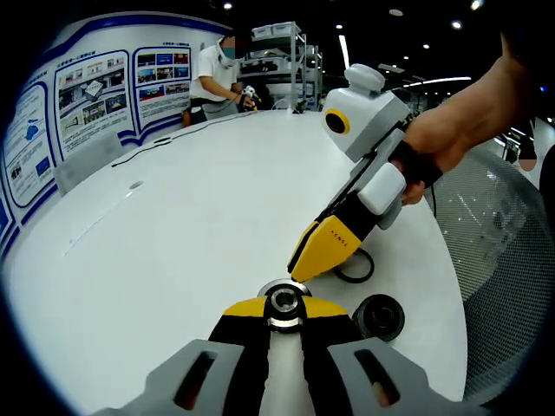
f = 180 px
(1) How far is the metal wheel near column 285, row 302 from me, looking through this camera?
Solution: 5.1 inches.
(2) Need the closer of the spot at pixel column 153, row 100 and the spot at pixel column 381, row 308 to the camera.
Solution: The spot at pixel column 381, row 308.
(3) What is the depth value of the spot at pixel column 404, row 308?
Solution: 4.8 inches.
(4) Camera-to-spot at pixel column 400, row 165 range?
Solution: 4.4 inches.
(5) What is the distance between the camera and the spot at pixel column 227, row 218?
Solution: 9.0 inches.
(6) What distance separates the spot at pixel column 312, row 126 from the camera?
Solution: 30.7 inches.
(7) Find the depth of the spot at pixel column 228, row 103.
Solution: 51.9 inches.
